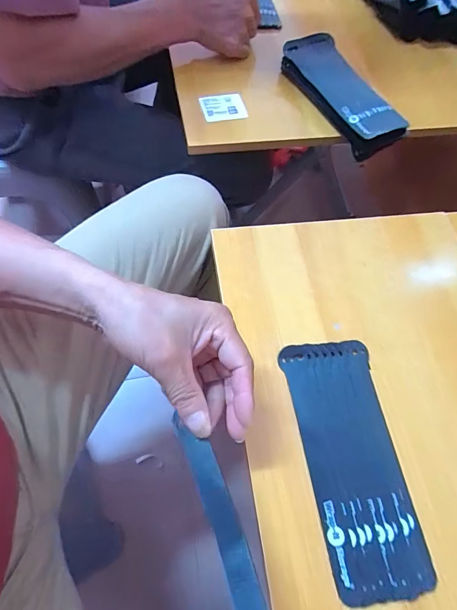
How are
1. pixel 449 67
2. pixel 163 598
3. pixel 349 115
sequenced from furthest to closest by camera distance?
pixel 163 598 → pixel 449 67 → pixel 349 115

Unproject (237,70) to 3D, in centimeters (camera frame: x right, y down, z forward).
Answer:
(1.4, -35.5, 54.1)

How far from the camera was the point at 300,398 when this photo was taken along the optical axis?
1.098 feet

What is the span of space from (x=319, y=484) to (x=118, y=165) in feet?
1.789

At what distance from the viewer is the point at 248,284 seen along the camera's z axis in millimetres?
381

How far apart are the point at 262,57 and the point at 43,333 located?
1.883 ft

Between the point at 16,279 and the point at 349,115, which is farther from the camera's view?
the point at 349,115

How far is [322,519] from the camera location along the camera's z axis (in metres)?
0.291

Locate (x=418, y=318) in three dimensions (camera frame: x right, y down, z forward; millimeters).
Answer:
(201, 14, 372)

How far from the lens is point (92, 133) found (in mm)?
571

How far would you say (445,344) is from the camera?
0.361m

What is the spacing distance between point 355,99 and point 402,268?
0.846 feet

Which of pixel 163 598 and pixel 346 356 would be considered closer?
pixel 346 356

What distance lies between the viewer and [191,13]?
496 mm

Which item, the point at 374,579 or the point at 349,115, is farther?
the point at 349,115

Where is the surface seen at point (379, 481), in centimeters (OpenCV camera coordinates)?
(12.9, 15.0, 30.4)

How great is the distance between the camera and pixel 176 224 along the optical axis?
1.366ft

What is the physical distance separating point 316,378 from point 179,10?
0.515 meters

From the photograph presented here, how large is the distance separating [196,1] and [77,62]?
0.186m

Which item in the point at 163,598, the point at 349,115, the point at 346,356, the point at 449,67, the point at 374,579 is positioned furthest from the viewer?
the point at 163,598

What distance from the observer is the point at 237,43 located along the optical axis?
531 millimetres

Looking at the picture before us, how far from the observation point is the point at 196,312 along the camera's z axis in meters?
0.269

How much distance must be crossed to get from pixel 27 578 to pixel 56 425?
5.17 inches
